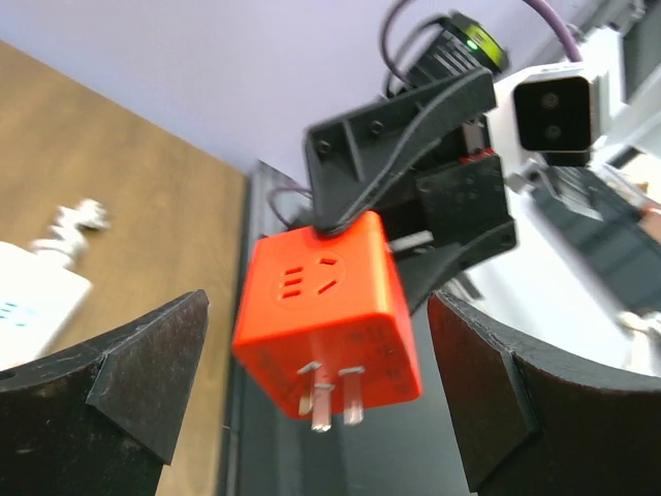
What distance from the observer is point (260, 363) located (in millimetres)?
147

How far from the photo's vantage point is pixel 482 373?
0.099 metres

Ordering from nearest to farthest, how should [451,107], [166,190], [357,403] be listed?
[357,403] → [451,107] → [166,190]

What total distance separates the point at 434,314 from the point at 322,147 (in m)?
0.115

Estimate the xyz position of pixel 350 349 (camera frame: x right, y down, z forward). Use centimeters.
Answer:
(0.6, 3.4, 14.3)

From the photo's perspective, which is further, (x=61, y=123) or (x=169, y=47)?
(x=169, y=47)

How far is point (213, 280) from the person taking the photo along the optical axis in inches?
19.80

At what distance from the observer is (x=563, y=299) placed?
1689mm

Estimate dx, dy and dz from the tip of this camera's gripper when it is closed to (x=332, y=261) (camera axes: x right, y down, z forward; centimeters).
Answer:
(0.5, -1.3, 1.0)

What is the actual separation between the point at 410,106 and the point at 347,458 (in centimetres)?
38.5

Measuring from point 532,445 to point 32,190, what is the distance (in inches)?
20.02

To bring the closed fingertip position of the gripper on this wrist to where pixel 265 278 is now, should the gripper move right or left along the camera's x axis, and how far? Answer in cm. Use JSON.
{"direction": "left", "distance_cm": 2.1}

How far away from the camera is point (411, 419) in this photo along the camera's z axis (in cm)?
55.8

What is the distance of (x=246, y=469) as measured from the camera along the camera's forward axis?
14.38 inches

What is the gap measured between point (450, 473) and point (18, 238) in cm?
56.7

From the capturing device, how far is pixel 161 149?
624 mm

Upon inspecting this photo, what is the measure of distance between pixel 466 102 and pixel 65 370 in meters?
0.197

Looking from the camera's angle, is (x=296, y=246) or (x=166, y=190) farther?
(x=166, y=190)

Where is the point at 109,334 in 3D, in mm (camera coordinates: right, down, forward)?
(-56, 20, 101)

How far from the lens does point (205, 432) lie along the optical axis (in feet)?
1.197

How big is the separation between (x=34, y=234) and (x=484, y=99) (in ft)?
1.370

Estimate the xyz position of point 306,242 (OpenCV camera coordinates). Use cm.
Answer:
(-1.2, -0.5, 17.4)

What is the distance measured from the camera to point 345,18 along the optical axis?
2.059 ft

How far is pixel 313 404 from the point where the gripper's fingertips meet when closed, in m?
0.040

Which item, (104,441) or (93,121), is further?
(93,121)

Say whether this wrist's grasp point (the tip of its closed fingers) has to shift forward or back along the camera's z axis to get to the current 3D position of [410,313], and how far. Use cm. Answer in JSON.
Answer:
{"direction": "forward", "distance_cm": 5.8}

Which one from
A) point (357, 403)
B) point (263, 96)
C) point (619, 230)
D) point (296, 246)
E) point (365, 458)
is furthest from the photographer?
point (619, 230)
